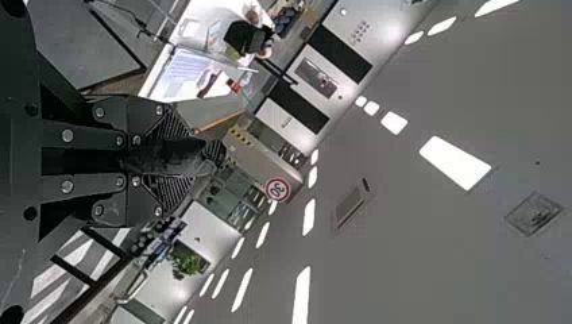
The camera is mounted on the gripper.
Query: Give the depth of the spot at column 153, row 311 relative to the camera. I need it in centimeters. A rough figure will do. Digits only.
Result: 898
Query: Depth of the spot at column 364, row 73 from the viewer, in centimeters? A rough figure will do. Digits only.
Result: 925
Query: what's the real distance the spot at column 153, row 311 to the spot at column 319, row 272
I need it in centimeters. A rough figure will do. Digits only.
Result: 765
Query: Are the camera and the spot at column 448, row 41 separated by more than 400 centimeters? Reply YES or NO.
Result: YES
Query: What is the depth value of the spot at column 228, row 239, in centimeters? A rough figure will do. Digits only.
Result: 1077
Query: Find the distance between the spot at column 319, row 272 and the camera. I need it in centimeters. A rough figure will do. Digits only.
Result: 375
